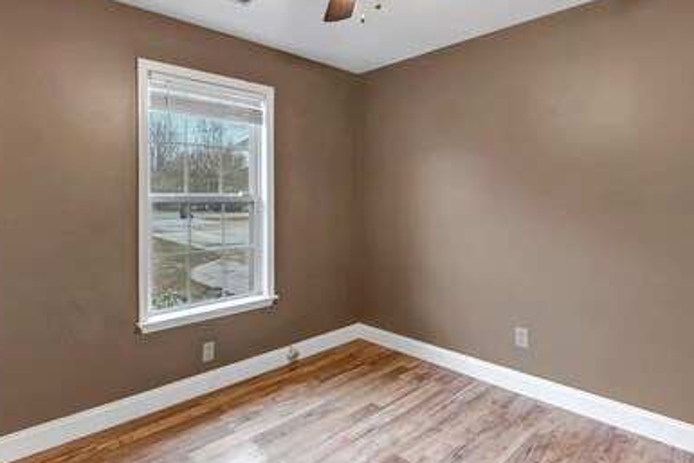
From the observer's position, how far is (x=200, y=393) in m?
2.85

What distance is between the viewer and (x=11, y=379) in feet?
6.96

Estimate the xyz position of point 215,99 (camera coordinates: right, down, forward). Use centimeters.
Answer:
(-92, -92, 285)

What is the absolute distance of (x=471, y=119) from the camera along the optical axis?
124 inches

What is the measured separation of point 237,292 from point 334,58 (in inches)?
79.8

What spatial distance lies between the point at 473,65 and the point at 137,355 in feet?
9.75

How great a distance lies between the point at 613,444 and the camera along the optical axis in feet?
8.19

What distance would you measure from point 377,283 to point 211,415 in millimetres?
1753

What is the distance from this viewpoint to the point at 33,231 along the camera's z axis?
214 centimetres

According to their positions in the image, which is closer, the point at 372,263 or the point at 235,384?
the point at 235,384

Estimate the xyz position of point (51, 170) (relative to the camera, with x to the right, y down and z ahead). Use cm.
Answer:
(-159, -33, 217)

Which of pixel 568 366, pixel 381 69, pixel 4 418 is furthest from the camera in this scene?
pixel 381 69

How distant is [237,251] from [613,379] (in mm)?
2502

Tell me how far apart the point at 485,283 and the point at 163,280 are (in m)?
2.22

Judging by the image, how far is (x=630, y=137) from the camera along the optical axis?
250 cm

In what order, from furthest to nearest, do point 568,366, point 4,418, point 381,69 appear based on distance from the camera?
point 381,69 → point 568,366 → point 4,418

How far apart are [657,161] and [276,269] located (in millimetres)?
2489

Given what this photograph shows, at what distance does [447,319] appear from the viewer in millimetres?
3396

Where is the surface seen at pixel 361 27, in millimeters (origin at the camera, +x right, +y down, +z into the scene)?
(88, -1395, 2809)

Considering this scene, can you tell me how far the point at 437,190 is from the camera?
11.1ft

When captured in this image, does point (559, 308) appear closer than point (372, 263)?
Yes

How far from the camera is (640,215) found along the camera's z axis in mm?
2505
